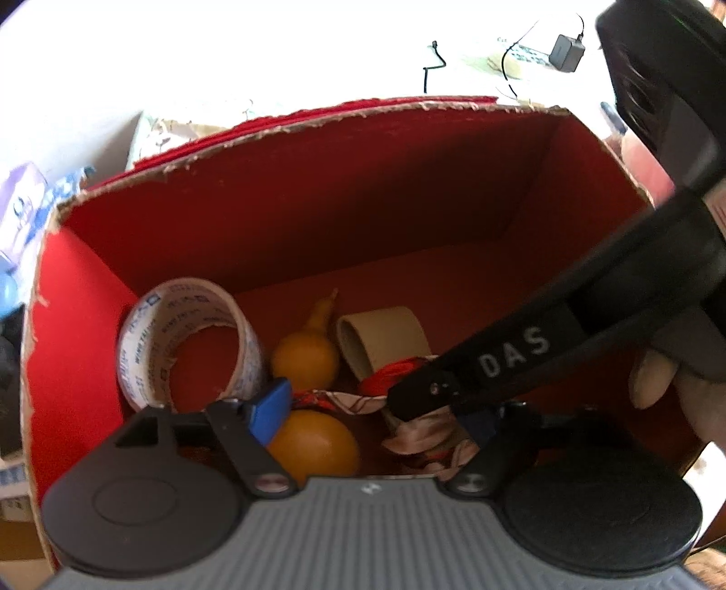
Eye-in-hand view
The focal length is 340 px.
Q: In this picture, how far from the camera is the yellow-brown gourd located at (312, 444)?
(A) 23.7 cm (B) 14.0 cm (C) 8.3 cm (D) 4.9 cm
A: B
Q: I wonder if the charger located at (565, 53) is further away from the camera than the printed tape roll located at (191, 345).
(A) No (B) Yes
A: B
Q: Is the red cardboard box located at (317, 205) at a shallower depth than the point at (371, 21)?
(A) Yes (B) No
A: A
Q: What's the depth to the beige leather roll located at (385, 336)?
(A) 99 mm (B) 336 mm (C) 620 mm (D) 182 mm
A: D
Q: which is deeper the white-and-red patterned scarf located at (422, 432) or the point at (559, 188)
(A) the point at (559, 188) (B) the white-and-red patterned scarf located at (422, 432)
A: A
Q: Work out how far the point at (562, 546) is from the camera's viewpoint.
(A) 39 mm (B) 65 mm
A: A
